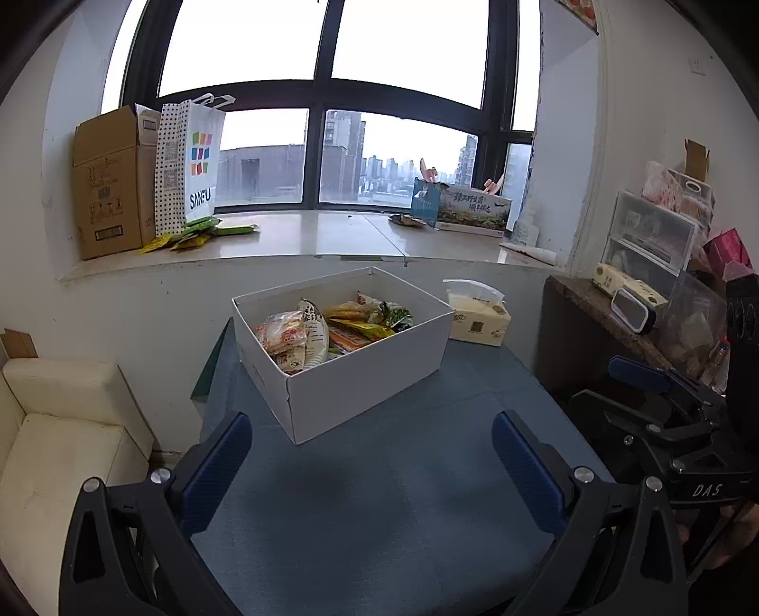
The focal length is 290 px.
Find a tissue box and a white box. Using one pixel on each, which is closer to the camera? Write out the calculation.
Tissue box: pixel (480, 321), depth ≈ 55.8 cm
White box: pixel (312, 401), depth ≈ 31.8 cm
Compare the depths: 31.8 < 55.8
Closer to the camera: white box
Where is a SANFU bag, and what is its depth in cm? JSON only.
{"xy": [190, 127], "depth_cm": 54.3}
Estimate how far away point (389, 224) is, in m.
0.892
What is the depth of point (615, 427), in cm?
9.3
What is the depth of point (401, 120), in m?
0.921
